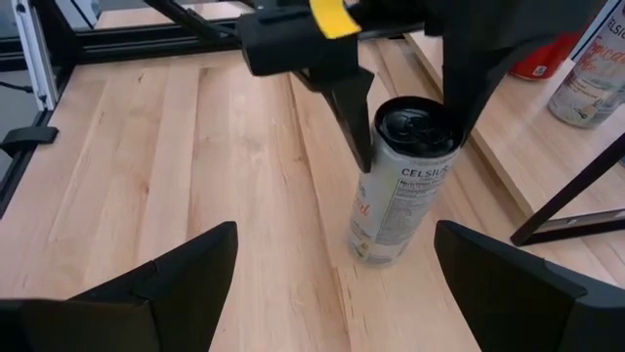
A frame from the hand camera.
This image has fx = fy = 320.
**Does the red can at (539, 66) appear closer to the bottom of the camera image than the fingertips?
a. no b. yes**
a. no

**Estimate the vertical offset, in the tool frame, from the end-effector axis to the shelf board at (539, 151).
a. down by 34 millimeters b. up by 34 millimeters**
a. down by 34 millimeters

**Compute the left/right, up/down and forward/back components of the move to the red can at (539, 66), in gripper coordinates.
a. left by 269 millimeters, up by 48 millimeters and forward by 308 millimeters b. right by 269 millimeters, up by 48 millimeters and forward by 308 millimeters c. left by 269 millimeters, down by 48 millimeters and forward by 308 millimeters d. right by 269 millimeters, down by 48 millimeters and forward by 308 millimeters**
b. right by 269 millimeters, up by 48 millimeters and forward by 308 millimeters

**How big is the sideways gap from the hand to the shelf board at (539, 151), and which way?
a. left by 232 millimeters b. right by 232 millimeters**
b. right by 232 millimeters

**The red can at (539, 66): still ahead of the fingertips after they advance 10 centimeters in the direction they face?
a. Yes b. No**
a. Yes

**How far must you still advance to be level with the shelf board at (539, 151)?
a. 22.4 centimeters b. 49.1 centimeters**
a. 22.4 centimeters

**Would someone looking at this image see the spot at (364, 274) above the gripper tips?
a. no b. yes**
a. no

